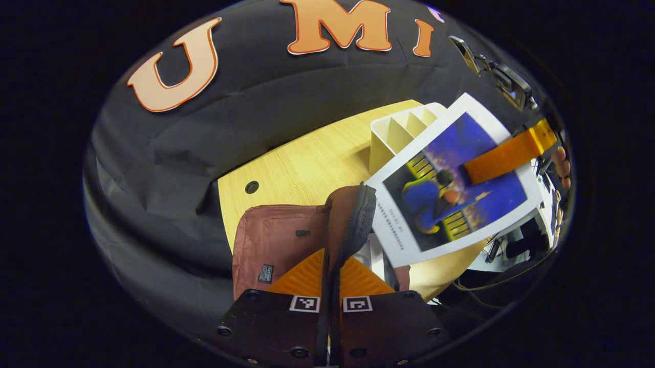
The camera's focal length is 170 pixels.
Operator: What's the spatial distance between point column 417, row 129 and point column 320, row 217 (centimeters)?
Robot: ~40.1cm.
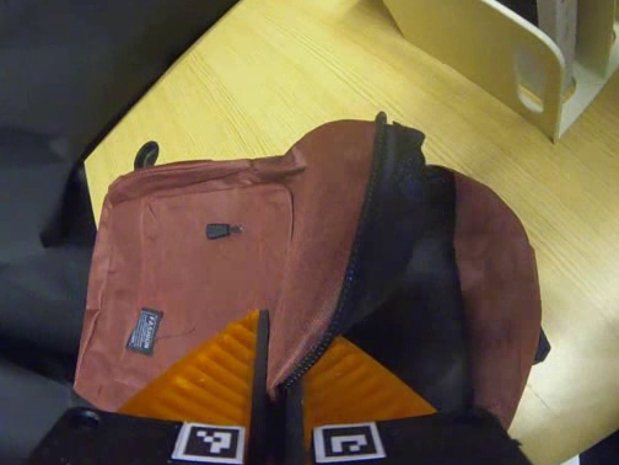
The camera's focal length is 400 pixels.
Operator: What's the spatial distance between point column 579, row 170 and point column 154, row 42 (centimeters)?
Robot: ~57.6cm.
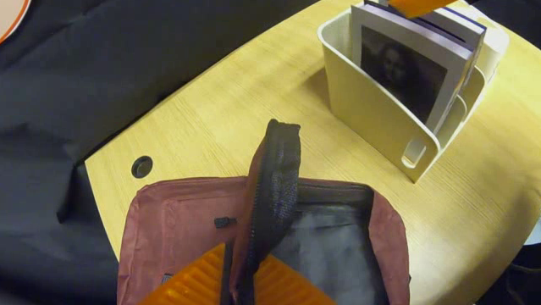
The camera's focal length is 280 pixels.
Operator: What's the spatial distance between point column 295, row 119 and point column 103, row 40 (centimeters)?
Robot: ~38.5cm.
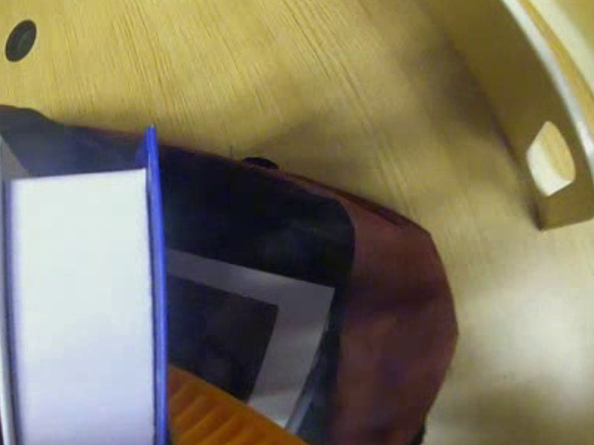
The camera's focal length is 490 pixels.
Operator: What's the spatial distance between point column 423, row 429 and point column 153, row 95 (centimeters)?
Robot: ~32.9cm.
